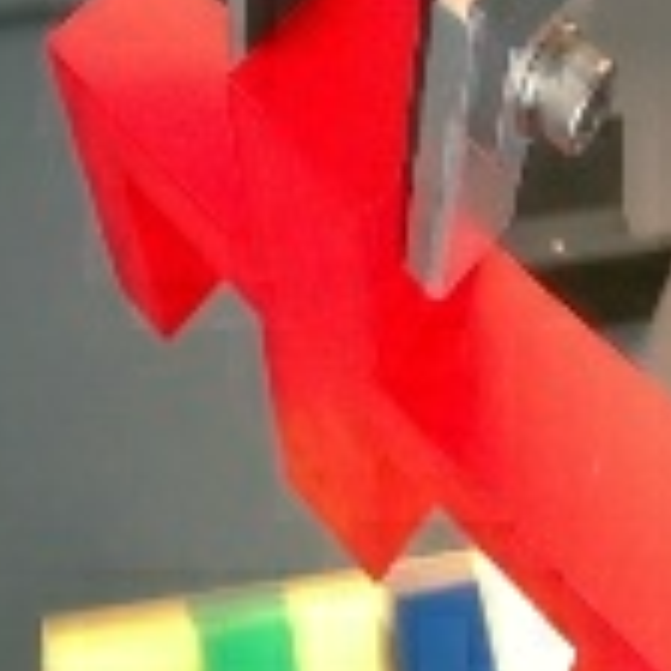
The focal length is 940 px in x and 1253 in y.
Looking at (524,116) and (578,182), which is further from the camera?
(578,182)

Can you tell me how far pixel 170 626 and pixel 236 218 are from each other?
0.704 feet

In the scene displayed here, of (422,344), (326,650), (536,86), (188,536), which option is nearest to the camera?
(536,86)

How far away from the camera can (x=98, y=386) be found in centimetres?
48.6

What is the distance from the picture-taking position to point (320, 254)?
0.524ft

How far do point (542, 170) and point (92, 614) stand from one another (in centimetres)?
30.3

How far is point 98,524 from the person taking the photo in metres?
0.450

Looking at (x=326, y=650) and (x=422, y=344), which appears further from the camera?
(x=326, y=650)

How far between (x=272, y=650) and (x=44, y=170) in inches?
12.02

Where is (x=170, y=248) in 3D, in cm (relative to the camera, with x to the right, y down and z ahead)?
(-4.4, -1.7, 24.8)

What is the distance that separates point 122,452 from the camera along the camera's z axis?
0.469 meters

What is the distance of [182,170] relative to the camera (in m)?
0.196

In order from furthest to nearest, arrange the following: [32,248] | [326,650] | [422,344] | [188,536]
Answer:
[32,248] → [188,536] → [326,650] → [422,344]

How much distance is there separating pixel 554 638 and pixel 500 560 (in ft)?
0.731

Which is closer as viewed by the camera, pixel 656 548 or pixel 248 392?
pixel 656 548

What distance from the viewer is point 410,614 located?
1.152 feet

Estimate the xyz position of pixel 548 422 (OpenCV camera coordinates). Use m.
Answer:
(0.037, 0.012, 0.167)

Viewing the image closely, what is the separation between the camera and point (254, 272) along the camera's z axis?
187 mm

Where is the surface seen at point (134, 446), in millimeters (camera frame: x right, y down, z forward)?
(-101, 42, 471)

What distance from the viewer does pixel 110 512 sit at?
454mm

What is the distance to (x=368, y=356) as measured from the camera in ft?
0.546

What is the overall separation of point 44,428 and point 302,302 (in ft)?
1.090
